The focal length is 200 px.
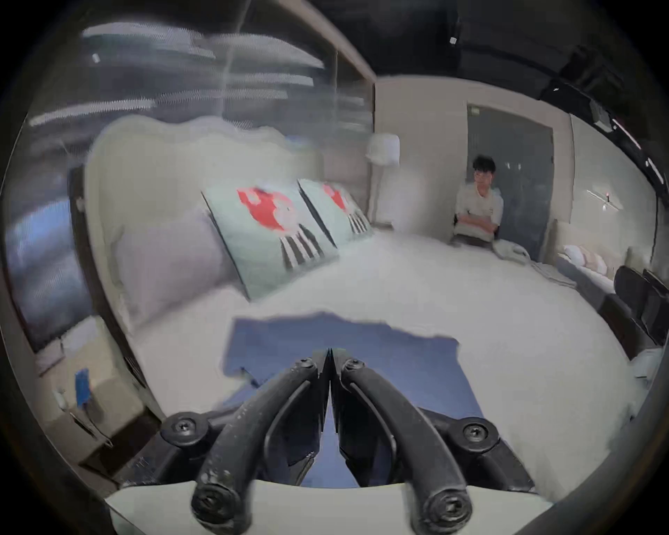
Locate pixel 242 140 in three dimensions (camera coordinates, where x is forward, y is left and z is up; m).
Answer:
(0.803, 0.472, 0.644)

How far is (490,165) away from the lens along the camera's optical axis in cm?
109.9

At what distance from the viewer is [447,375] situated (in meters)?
0.28

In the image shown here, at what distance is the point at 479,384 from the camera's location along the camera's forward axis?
0.823 feet

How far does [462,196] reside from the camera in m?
1.39

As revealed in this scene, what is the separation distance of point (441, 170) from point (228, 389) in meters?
2.96

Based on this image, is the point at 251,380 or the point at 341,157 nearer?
the point at 251,380

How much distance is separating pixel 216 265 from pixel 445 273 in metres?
0.79

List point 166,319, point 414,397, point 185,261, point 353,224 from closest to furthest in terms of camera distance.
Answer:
1. point 414,397
2. point 166,319
3. point 185,261
4. point 353,224

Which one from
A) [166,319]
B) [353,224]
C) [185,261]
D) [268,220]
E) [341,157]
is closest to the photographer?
[166,319]

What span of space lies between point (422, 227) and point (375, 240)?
1.88m

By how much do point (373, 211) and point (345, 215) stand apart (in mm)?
1970

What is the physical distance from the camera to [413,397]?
0.827ft

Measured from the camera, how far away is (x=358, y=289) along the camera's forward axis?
1.846 feet

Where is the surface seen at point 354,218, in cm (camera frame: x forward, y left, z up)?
(104.6, -10.4, 26.4)

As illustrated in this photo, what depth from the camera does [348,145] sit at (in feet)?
6.04

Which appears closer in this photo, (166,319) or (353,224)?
(166,319)

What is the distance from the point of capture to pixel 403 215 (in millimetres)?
2644

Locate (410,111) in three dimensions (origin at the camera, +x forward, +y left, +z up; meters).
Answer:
(2.112, -1.070, 2.203)

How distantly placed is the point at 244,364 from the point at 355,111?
2572mm

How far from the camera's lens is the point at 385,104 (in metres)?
2.21

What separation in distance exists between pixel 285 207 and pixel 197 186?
1.429ft

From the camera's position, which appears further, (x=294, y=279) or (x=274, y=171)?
(x=274, y=171)
